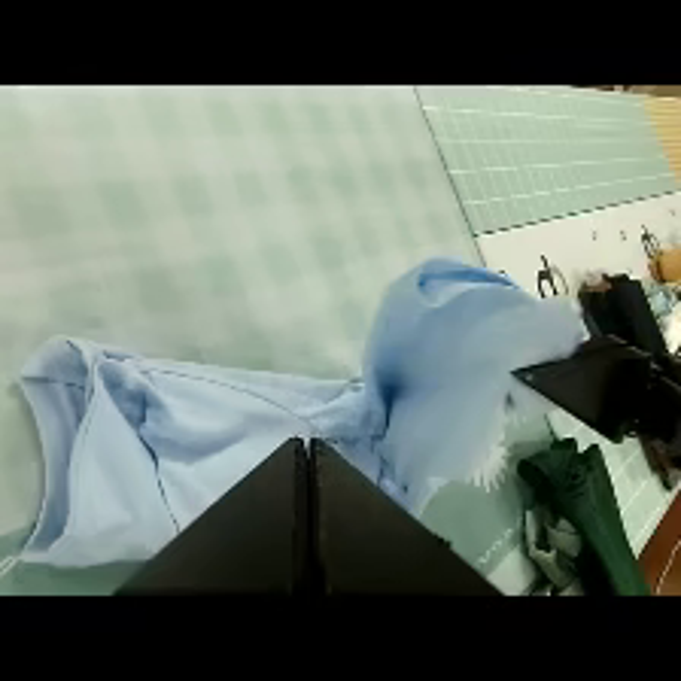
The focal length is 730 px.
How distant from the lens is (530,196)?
1.163 m

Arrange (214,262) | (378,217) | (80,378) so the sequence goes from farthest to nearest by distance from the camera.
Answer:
1. (378,217)
2. (214,262)
3. (80,378)

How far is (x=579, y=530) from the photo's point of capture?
2.759ft

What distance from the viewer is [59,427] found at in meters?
0.507

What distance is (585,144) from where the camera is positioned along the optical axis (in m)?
1.404

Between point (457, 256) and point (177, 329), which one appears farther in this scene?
point (457, 256)

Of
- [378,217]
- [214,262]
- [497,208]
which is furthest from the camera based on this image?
[497,208]

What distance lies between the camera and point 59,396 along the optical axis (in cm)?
51.3

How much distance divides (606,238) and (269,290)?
2.885 feet

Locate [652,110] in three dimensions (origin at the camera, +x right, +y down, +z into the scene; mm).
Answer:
(823, -593, 1793)

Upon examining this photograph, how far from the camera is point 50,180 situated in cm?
55.7

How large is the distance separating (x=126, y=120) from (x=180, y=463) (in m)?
0.298

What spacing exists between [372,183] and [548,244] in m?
0.423

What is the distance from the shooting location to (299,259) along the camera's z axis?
733 mm

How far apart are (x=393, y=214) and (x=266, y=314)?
0.275 metres

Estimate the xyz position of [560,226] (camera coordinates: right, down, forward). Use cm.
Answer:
(40.4, -20.9, 121.0)

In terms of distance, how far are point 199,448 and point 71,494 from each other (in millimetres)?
113

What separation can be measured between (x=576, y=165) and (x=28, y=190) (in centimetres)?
107.5

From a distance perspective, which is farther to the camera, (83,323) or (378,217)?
(378,217)

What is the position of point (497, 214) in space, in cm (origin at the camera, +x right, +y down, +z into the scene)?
(26.2, -20.1, 106.4)

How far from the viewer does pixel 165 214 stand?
24.76 inches

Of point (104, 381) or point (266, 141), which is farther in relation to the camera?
point (266, 141)

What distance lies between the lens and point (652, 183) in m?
1.627
